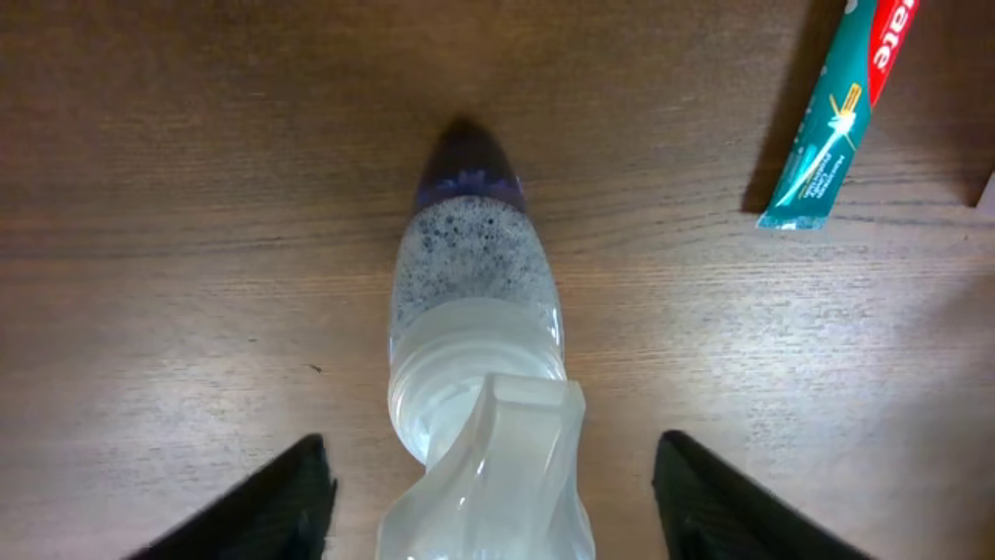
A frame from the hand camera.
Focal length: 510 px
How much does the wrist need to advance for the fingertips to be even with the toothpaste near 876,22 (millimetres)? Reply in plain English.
To be level with the toothpaste near 876,22, the gripper must still advance 135 mm.
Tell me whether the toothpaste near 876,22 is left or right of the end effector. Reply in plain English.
To grasp the toothpaste near 876,22, the jaws have to slide right.
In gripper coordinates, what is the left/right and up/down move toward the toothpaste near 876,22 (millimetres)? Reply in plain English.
The sideways and vertical offset from the gripper's axis to the toothpaste near 876,22 is 138 mm right and 77 mm up.
